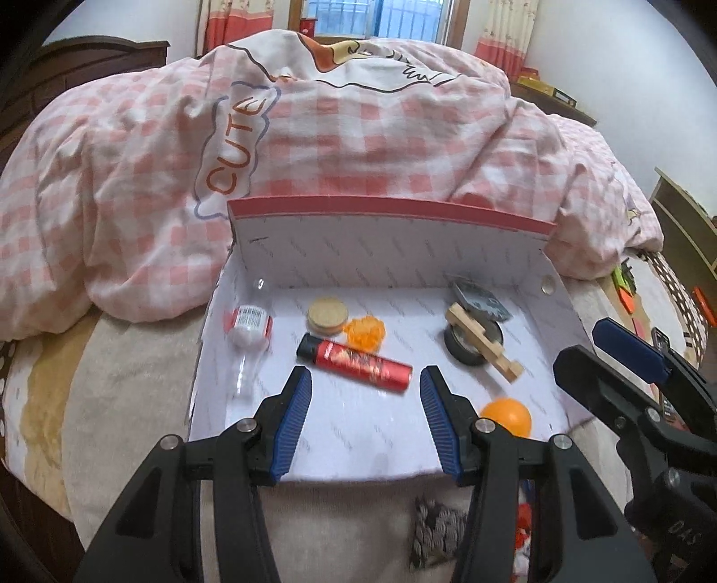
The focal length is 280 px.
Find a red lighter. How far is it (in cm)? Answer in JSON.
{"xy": [356, 362], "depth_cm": 18.5}
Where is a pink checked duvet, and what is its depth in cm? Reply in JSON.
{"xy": [359, 130], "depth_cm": 18.5}
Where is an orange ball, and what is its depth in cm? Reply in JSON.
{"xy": [507, 417], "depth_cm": 14.3}
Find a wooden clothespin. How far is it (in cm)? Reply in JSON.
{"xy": [484, 342], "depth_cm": 18.7}
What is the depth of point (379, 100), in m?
0.19
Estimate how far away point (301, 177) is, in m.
0.19
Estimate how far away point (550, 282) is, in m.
0.21
